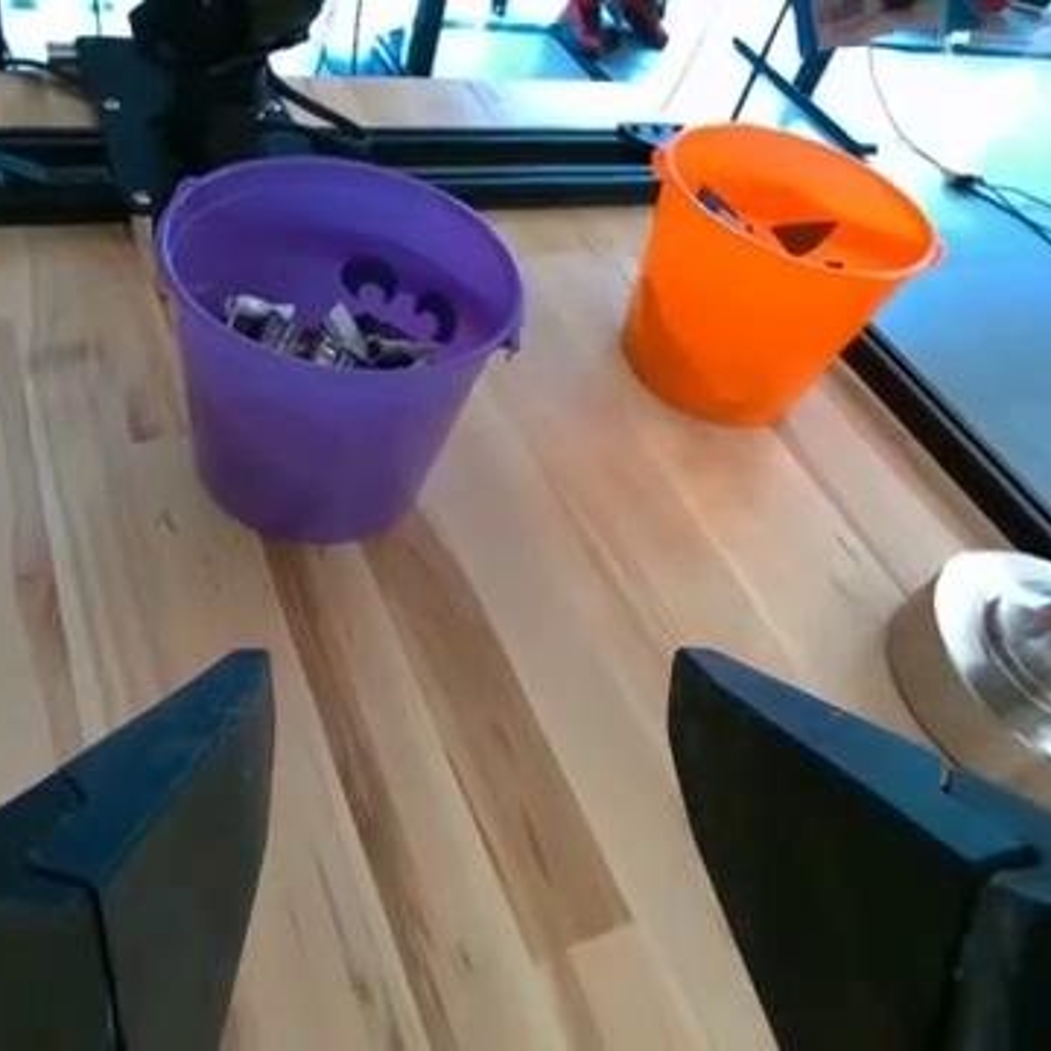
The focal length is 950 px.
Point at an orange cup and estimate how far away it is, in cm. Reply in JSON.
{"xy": [745, 316], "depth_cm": 48.8}
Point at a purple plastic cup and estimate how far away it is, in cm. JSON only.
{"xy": [310, 232], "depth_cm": 44.4}
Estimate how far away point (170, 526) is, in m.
0.423
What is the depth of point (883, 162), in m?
2.990
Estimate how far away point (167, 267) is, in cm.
35.2
